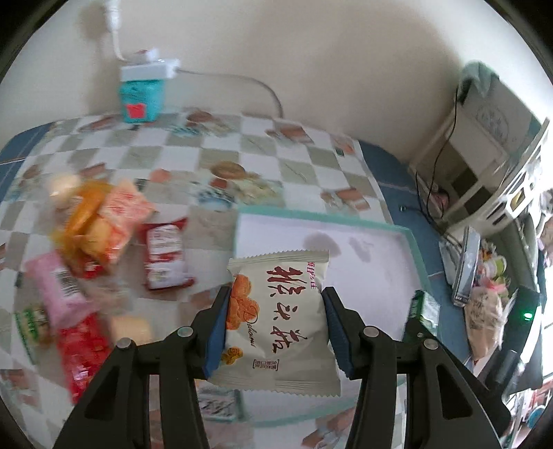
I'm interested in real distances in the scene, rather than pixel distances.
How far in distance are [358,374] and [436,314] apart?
8.59 inches

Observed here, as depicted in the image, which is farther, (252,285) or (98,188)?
(98,188)

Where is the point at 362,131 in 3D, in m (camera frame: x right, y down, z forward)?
(0.238, -0.288, 0.493)

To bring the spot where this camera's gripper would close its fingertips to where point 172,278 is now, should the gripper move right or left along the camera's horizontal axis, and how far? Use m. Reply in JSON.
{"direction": "left", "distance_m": 0.098}

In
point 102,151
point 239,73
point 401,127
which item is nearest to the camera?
point 102,151

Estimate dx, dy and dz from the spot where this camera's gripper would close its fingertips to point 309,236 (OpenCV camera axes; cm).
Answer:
(4.6, -3.5, 15.3)

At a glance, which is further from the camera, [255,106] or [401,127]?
[401,127]

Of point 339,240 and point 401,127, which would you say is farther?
point 401,127

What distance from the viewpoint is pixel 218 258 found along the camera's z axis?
0.769ft

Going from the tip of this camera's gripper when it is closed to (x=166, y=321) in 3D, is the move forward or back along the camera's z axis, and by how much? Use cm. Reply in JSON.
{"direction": "forward", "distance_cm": 5.1}

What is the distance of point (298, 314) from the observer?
0.328 ft

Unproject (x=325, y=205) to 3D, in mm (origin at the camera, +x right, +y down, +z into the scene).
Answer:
(79, -51, 328)

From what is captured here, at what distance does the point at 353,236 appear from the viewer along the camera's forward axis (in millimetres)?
309

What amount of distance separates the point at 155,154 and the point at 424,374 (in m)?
0.39

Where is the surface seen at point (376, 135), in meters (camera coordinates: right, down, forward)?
(0.288, -0.290, 0.503)

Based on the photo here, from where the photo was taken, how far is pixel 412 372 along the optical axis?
5.6 centimetres

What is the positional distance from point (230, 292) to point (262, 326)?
0.085 ft

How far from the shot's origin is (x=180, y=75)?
12.25 inches

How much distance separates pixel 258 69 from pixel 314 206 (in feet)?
1.02

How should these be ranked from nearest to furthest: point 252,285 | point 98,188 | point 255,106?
1. point 252,285
2. point 98,188
3. point 255,106

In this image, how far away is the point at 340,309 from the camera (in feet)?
0.30

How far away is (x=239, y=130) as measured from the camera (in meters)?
0.37

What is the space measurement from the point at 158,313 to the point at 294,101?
0.48m

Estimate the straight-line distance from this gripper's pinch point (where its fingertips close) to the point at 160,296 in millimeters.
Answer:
137

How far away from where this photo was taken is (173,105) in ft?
1.20

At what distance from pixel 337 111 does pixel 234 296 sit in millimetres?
507

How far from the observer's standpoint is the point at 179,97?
354mm
